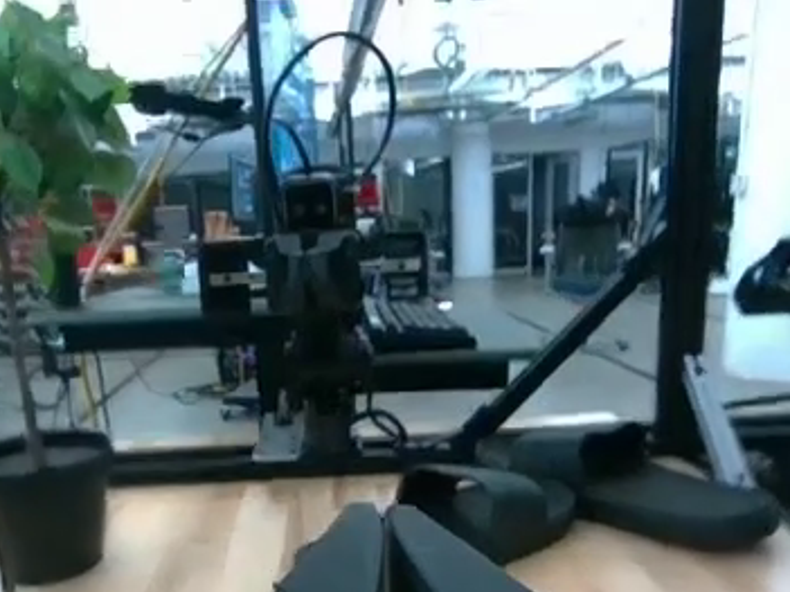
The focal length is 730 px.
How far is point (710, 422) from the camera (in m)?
0.673
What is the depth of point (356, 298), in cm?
69.1
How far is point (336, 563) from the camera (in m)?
0.083
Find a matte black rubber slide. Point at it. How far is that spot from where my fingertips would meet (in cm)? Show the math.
Where the fingertips would meet: at (382, 535), depth ≈ 11.0 cm
Matte black rubber slide: at (505, 512), depth ≈ 54.0 cm
Forward = object depth − fingertip depth = 54.0 − 11.0 = 43.0 cm
Right of the fingertips ≈ 13.1 cm
Down from the fingertips ≈ 5.8 cm
Straight-line distance = √(forward² + right² + down²) = √(43.0² + 13.1² + 5.8²) = 45.3 cm
